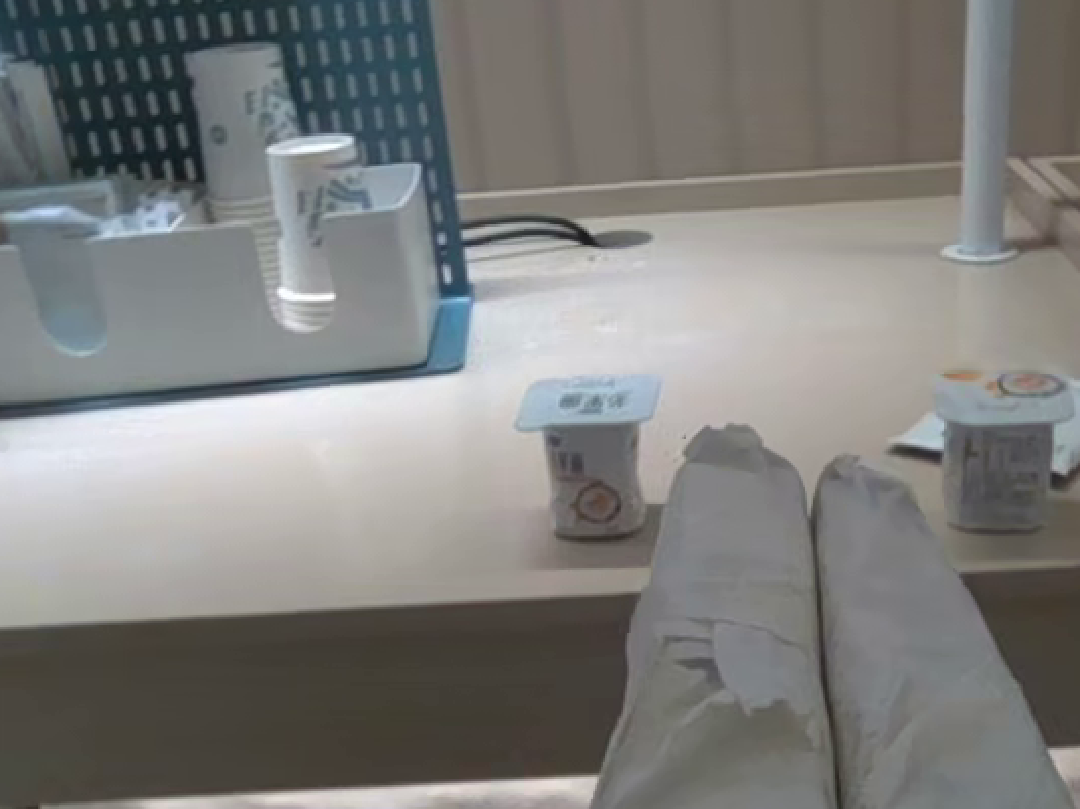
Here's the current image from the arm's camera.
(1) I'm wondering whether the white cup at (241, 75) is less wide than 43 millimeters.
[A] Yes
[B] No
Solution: B
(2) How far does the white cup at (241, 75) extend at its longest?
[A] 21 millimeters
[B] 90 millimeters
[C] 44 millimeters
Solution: B
